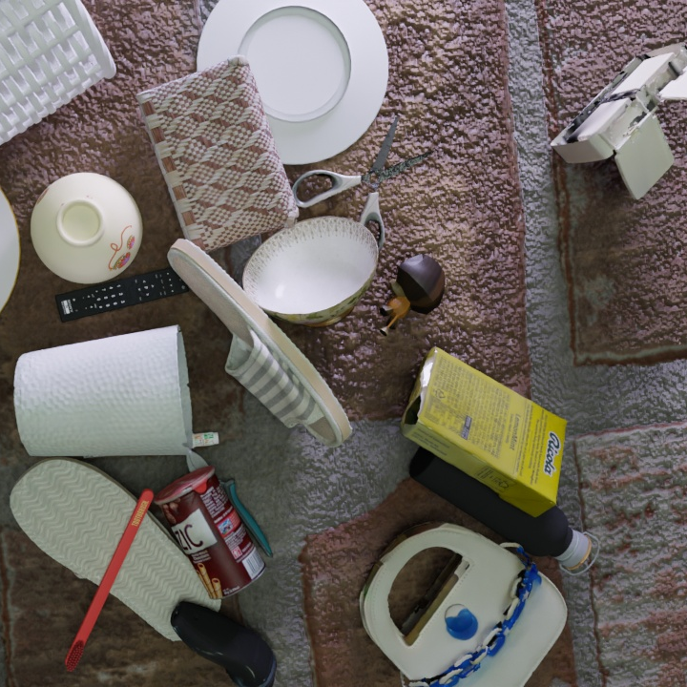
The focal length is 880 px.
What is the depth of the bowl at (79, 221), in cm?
89.9
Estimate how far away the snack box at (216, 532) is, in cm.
91.6
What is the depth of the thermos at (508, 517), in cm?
96.7
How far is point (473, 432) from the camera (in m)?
0.916
